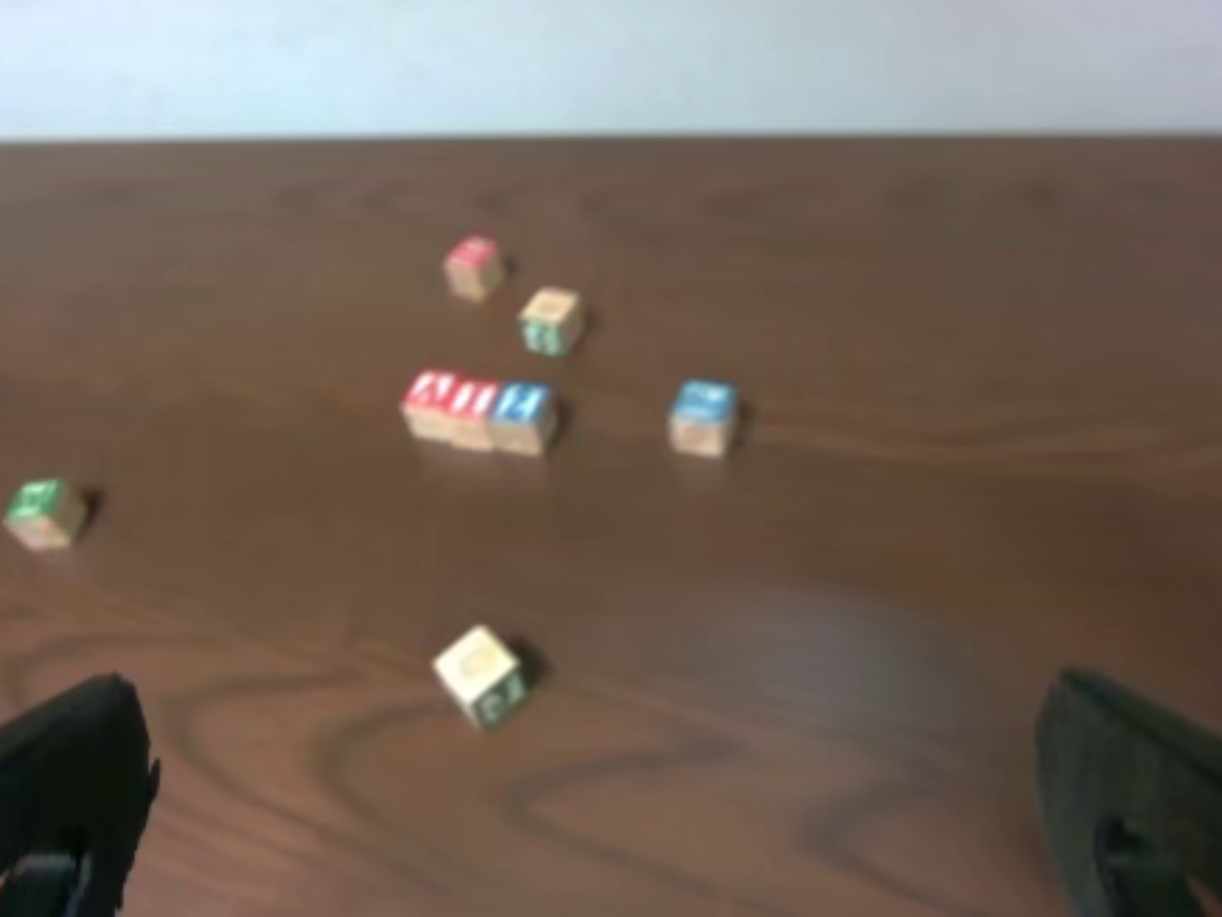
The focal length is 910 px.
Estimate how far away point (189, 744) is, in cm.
46.3
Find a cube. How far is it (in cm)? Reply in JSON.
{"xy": [46, 511], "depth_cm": 55.5}
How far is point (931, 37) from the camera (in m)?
0.702
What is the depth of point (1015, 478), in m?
0.491
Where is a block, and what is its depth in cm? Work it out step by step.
Location: (477, 666)
Opposite edges: (457, 644), (511, 711)
Size in the image = √((511 − 457)² + (711 − 644)²) = 86 px
Physical size ≈ 4.2 cm
Distance = focal length × physical size / size in the image = 910 × 4.2 / 86 = 44.4 cm
